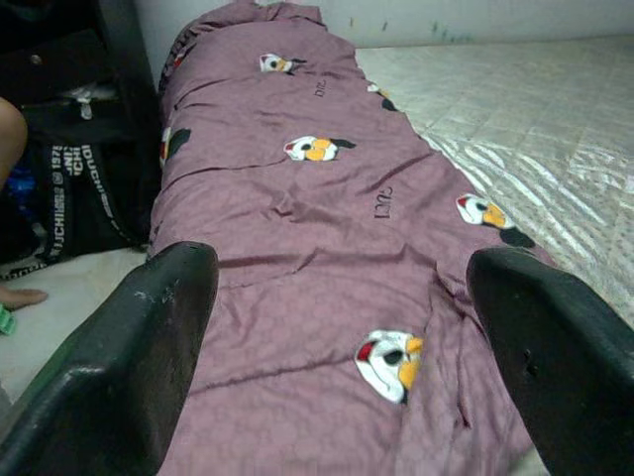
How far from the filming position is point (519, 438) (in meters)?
0.33

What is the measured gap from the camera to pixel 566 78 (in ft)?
3.87

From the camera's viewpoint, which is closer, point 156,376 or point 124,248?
point 156,376

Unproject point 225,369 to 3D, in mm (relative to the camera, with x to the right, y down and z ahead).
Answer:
(-94, 131, 400)

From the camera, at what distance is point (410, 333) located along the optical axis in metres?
0.43

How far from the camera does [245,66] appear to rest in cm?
106.0

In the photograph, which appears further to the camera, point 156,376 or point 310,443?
point 310,443

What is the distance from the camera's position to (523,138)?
862 mm

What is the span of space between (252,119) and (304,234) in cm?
41.3

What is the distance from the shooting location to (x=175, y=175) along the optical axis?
0.73 m

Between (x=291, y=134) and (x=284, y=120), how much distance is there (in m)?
0.07

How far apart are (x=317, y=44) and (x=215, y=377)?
41.72 inches

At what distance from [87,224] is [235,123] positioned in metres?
0.54

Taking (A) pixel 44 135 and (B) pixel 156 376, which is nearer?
(B) pixel 156 376

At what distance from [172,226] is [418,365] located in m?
0.42

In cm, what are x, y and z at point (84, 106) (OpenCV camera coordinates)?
(-58.9, -32.8, 100.7)

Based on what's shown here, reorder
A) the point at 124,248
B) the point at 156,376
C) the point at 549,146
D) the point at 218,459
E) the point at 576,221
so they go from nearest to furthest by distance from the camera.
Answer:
1. the point at 156,376
2. the point at 218,459
3. the point at 576,221
4. the point at 549,146
5. the point at 124,248

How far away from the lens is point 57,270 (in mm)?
1100

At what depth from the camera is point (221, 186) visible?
26.26 inches

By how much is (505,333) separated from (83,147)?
3.686 feet

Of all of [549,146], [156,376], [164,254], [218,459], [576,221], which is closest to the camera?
[156,376]

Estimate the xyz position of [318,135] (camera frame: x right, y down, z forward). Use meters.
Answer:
(-0.002, -0.204, 0.808)

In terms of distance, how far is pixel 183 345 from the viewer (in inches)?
3.10
